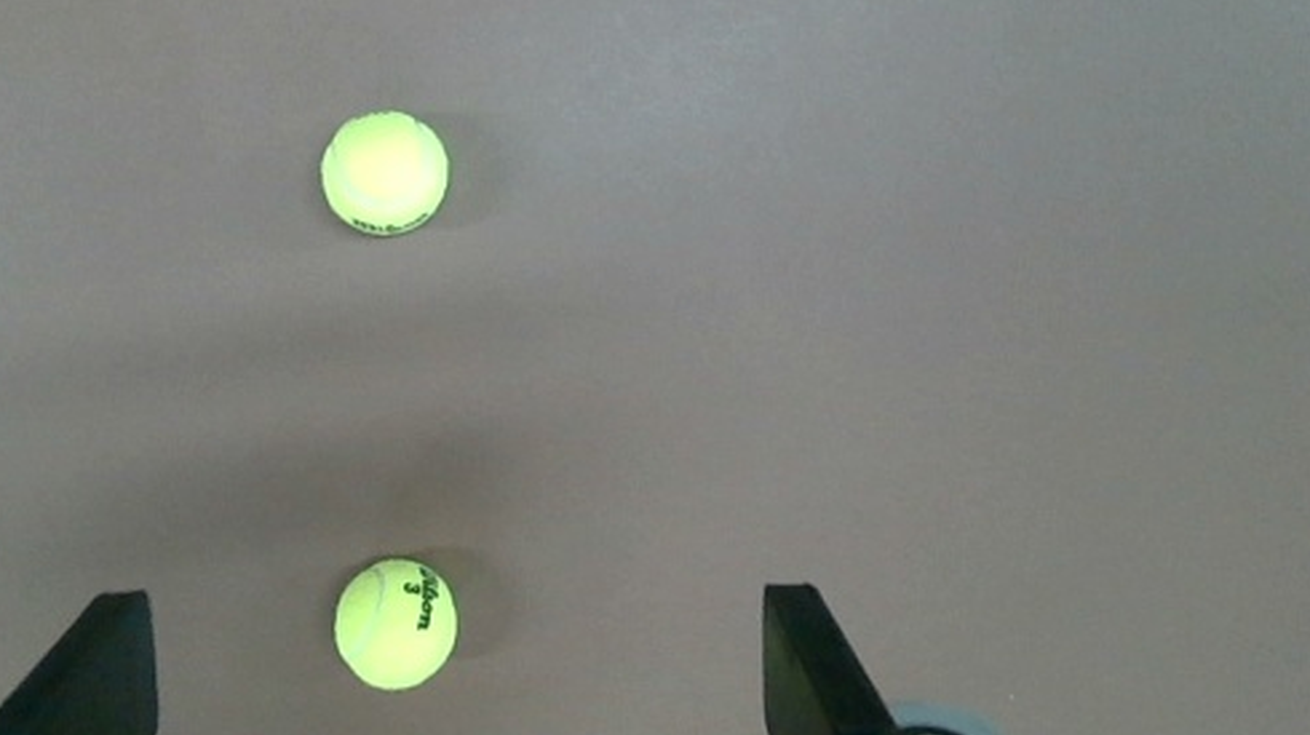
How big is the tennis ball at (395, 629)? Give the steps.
True size ~ 6.6 cm
Edge pixels: (395, 559), (395, 688)
Size in the image = 688 - 559 = 129 px
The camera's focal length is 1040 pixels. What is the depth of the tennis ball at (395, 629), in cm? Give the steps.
Distance = focal length * true size / size in the image = 1040 * 6.6 / 129 = 53.2 cm
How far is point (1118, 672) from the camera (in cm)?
61.5
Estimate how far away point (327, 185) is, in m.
0.560
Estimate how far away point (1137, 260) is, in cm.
60.2
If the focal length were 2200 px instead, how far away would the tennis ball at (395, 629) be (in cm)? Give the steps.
Distance = focal length * true size / size in the image = 2200 * 6.6 / 129 = 112.6 cm
